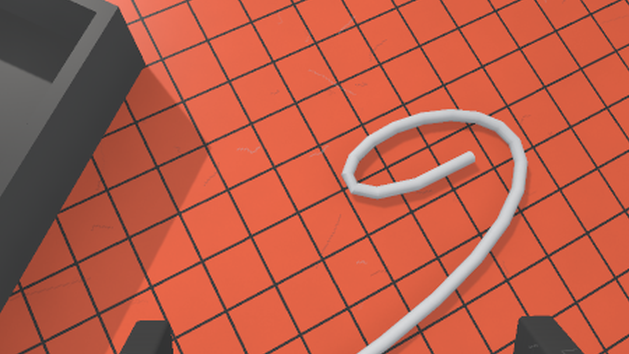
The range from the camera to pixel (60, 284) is 17.6 centimetres.
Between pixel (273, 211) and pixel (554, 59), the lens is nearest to pixel (273, 211).
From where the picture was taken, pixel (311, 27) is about 21.3 centimetres away.
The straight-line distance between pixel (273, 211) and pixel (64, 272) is 8.2 centimetres.
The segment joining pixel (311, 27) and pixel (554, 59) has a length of 11.2 centimetres.
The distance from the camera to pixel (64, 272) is 17.7 centimetres.
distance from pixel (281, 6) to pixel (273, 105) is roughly 4.7 centimetres
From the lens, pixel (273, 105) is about 20.2 centimetres away.
